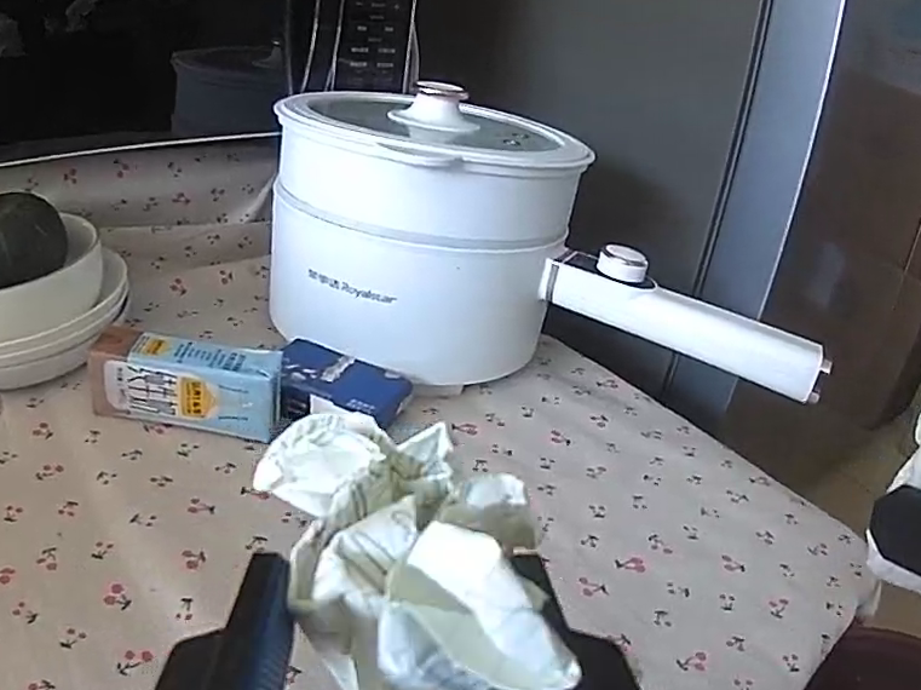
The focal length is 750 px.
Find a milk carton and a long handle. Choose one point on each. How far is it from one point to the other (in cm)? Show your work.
Milk carton: pixel (184, 385), depth ≈ 42.9 cm
Long handle: pixel (694, 332), depth ≈ 46.8 cm
Difference in the image plane ≈ 32.6 cm
Depth difference = 46.8 − 42.9 = 3.9 cm
Distance = √(difference in the image plane² + depth difference²) = √(32.6² + 3.9²) = 32.8 cm
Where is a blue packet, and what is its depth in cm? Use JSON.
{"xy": [341, 381], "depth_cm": 47.7}
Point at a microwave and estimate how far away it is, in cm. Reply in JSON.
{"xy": [149, 5], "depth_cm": 49.3}
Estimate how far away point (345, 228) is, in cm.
46.7
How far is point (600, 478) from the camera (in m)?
0.462
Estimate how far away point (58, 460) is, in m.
0.415
